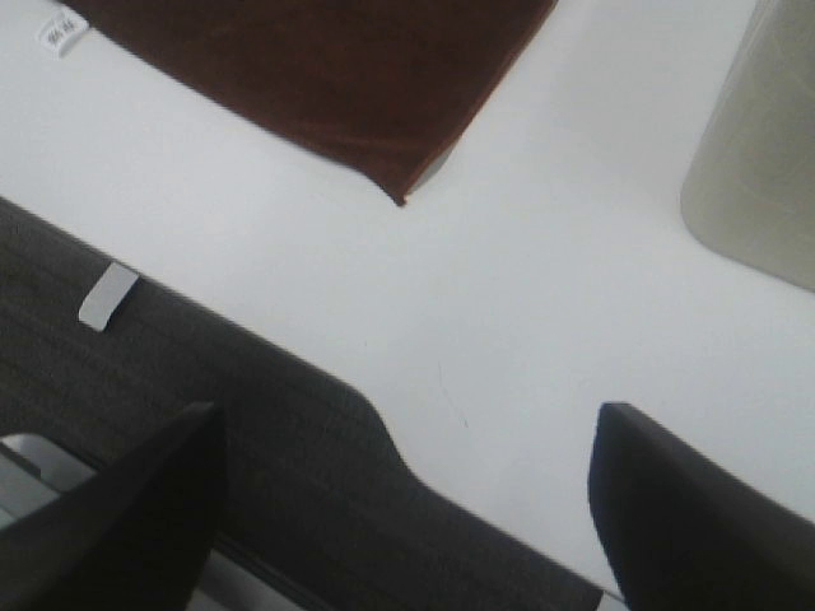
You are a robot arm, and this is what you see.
### What's the tool-frame vertical offset between the gripper's line and the brown towel near [375, 83]?
1.9 inches up

### Where's the brown towel near [375, 83] relative to the claw, left or right?
Left

